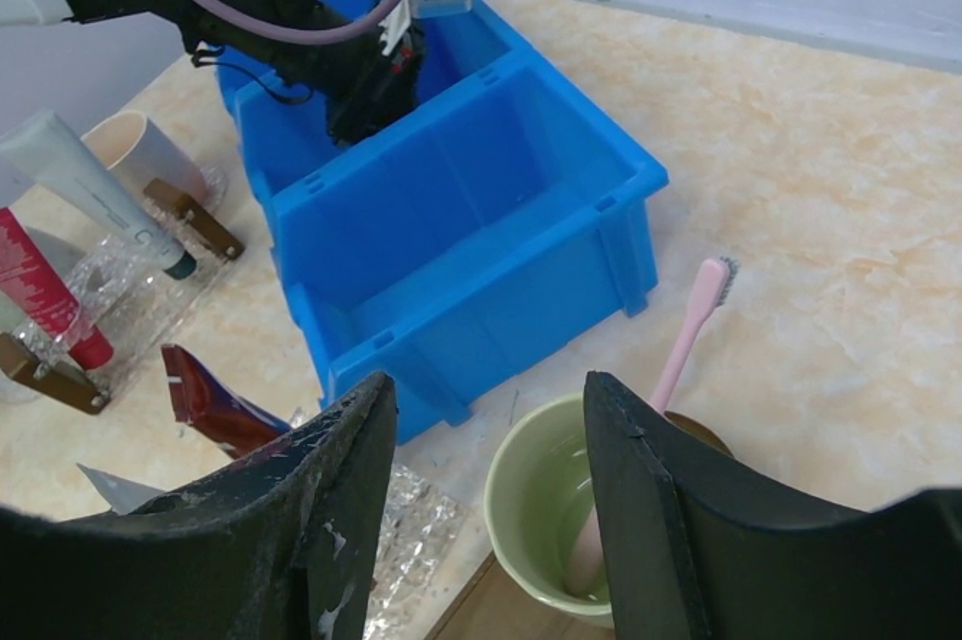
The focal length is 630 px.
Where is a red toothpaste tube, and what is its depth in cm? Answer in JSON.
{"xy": [218, 412], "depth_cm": 26.3}
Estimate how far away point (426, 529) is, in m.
0.369
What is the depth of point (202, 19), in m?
0.379
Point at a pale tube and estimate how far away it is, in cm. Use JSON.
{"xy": [43, 149], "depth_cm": 44.2}
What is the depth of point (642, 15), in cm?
57.9
